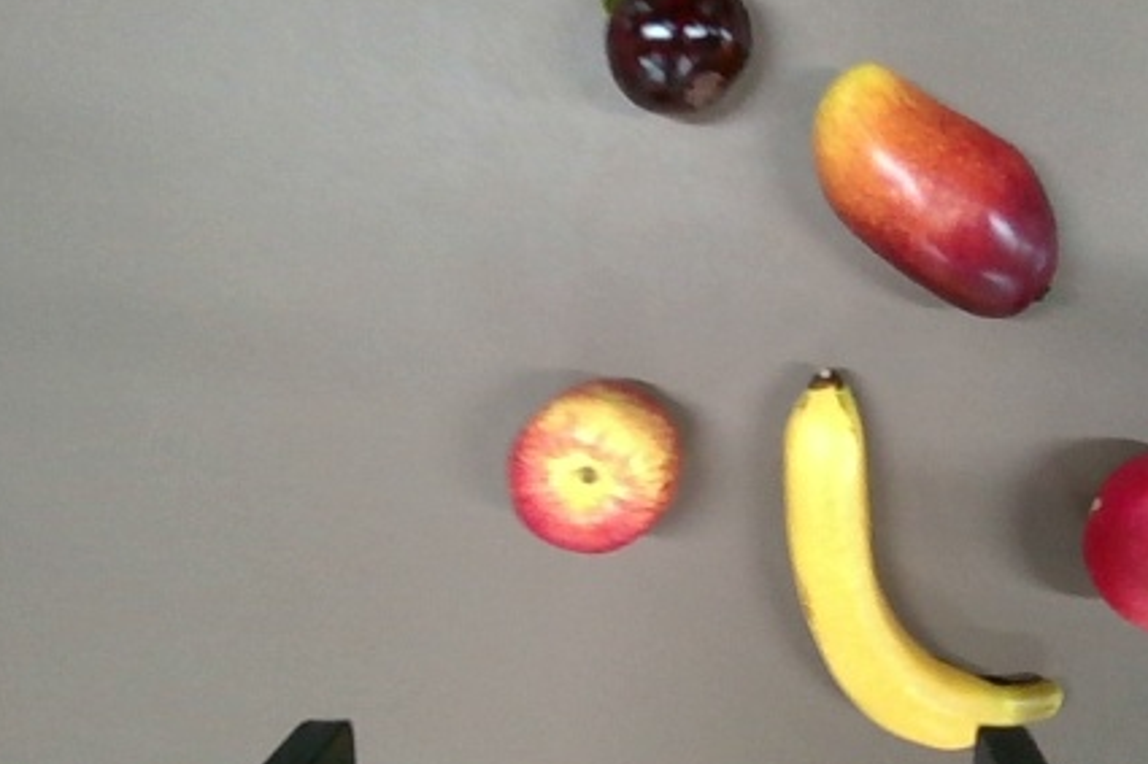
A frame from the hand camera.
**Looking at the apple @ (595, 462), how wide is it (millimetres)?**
71 mm or so.

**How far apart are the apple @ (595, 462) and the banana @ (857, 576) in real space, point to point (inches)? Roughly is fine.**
Looks like 5 in.

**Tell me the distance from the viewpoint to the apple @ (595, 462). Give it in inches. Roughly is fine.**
The apple @ (595, 462) sits about 17 in away.

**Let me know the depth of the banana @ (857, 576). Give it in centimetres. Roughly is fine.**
The depth is 46 cm.

